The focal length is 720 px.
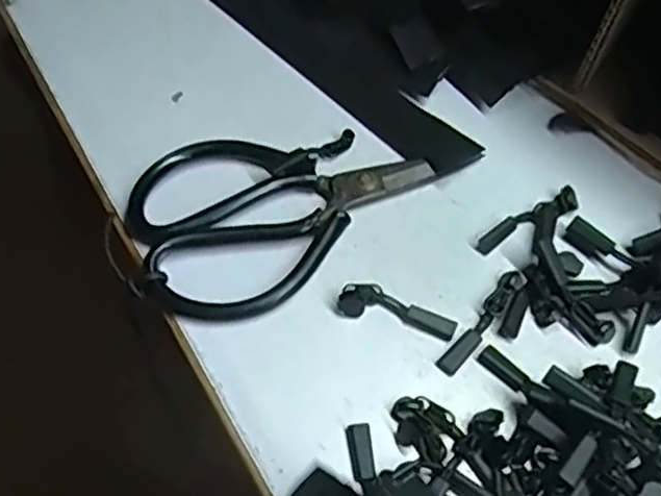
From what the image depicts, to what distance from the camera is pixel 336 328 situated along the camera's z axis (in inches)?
13.36

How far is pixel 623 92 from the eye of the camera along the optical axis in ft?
1.32

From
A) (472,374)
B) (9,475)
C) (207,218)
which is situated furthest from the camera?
(9,475)

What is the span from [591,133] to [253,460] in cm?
25.5

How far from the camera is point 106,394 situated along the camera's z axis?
189.3 centimetres

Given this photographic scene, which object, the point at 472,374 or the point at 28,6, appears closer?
the point at 472,374

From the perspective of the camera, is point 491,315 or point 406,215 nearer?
point 491,315

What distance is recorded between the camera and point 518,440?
1.015 feet

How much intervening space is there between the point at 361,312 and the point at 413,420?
0.187ft

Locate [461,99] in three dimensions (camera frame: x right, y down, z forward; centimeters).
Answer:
(7.5, -8.5, 41.4)

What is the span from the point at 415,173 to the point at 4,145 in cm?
124.0

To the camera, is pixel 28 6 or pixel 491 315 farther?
pixel 28 6

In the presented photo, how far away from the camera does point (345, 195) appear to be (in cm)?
36.6

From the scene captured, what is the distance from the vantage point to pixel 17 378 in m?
1.80

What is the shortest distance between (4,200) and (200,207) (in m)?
1.31

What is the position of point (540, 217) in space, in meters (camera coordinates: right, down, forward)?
(0.108, -0.016, 0.372)

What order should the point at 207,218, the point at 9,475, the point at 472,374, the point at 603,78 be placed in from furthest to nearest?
the point at 9,475 → the point at 603,78 → the point at 207,218 → the point at 472,374

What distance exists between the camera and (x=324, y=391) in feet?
1.06

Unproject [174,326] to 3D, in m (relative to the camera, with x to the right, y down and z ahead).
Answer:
(-0.073, 0.037, 0.337)

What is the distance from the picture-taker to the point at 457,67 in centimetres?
41.0

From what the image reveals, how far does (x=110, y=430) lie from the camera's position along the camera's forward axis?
1.94 m

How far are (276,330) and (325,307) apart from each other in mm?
26
